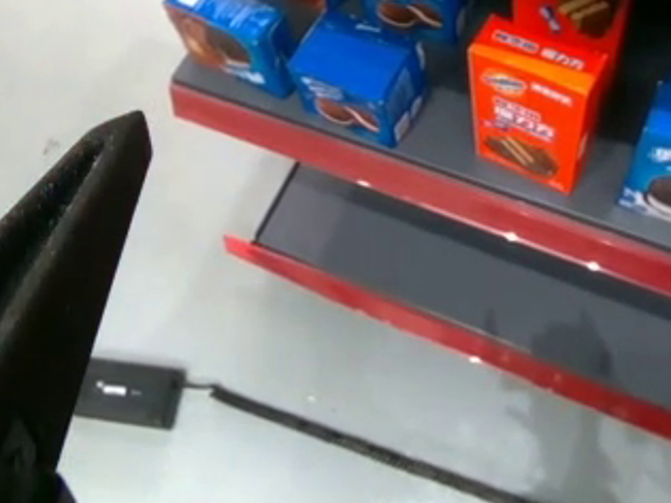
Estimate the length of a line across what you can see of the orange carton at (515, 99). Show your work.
Real size ≈ 10.5 cm
Edge pixels: (471, 85), (592, 125)
Apparent size = sqrt((592 - 471)^2 + (125 - 85)^2) = 127 px
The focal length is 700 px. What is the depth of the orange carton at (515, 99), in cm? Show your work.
Distance from the camera = focal length * real size / apparent size = 700 * 10.5 / 127 = 57.9 cm
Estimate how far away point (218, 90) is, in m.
0.827
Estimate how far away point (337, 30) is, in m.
0.698
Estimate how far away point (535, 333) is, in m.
1.049
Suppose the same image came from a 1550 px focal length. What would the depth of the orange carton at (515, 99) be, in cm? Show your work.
Distance from the camera = focal length * real size / apparent size = 1550 * 10.5 / 127 = 128.1 cm
